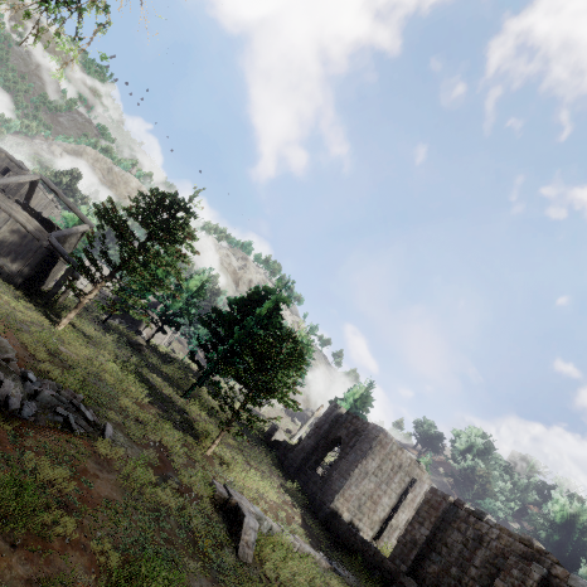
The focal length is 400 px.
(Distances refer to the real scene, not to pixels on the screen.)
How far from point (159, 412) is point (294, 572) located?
10.2 m

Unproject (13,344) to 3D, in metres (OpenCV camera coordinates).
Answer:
(-10.58, 1.99, 14.68)

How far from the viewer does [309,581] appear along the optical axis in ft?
46.0

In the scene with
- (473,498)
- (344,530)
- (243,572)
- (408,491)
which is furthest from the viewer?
(473,498)

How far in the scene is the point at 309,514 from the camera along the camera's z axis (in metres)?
21.4

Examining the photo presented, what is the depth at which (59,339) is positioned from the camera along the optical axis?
19783 millimetres

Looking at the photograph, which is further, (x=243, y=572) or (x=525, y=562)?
(x=525, y=562)

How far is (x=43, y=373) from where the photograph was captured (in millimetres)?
14701

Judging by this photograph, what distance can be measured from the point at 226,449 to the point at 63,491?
13.8m

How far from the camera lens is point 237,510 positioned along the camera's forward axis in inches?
565

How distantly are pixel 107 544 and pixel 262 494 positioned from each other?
40.3 feet

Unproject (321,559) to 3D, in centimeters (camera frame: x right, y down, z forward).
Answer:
(122, 1168, 1655)

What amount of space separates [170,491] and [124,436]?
2981 mm

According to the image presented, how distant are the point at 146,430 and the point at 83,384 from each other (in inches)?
129

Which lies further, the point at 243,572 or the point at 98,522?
the point at 243,572

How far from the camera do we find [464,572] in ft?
55.0

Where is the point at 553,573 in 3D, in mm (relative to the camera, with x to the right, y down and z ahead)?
(9889, 10744, 14732)

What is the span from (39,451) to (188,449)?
28.0 feet

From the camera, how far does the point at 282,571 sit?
13.3 metres

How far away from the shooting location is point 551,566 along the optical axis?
49.1 feet

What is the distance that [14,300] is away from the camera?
814 inches

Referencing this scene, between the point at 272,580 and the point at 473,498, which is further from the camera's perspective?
the point at 473,498

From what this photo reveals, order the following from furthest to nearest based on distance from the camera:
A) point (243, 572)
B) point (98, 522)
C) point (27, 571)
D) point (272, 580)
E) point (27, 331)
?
point (27, 331)
point (272, 580)
point (243, 572)
point (98, 522)
point (27, 571)
